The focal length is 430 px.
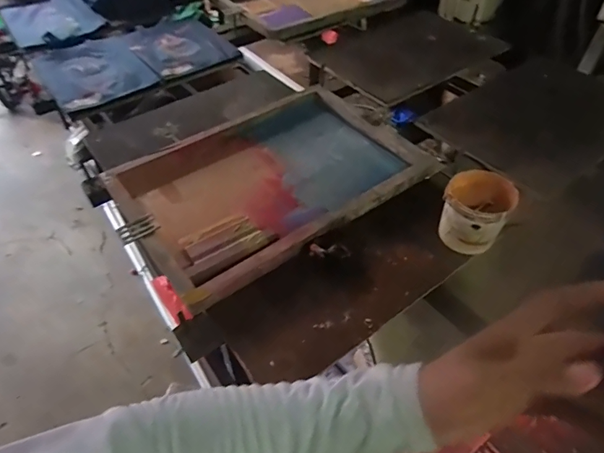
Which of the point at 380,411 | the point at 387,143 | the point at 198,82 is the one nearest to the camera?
the point at 380,411

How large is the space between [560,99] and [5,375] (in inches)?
83.99

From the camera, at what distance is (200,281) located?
2.654 feet

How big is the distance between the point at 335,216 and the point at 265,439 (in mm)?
615

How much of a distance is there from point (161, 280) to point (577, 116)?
54.51 inches

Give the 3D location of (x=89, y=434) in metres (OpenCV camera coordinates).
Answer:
(-0.160, 0.156, 0.317)

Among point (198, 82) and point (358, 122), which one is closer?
point (358, 122)

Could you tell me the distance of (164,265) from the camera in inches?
32.44

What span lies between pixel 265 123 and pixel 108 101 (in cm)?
54.7

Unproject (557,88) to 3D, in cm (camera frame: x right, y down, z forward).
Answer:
(71.5, -38.8, 121.7)

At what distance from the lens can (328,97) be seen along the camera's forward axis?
4.132ft

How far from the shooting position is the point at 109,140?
1.186m

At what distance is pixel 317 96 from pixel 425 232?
0.579 metres

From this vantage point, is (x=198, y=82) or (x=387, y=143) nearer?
(x=387, y=143)

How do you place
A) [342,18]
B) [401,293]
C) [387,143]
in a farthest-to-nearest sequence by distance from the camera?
1. [342,18]
2. [387,143]
3. [401,293]

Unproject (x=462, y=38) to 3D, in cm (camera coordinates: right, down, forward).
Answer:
(62.3, -73.3, 167.9)

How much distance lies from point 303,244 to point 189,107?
2.147ft

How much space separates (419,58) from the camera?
174.0 centimetres

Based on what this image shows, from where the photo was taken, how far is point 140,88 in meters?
1.373

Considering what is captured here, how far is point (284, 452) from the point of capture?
331 mm

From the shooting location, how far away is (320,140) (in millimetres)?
1164

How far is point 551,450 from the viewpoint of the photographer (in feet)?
2.140

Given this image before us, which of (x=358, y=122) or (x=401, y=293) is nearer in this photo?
(x=401, y=293)
